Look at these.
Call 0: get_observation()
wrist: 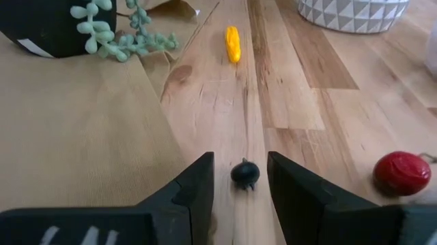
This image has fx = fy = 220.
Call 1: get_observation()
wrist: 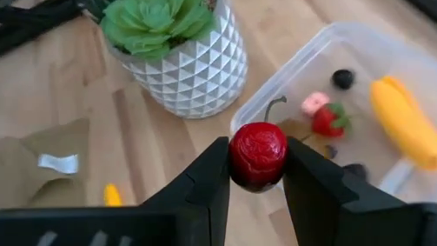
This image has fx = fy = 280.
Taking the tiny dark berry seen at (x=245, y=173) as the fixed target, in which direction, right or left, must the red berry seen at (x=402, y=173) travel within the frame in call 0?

left

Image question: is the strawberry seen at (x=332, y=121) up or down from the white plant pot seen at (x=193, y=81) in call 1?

down

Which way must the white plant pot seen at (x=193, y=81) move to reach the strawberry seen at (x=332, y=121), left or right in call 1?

right

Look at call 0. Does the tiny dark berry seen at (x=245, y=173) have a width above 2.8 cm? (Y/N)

N

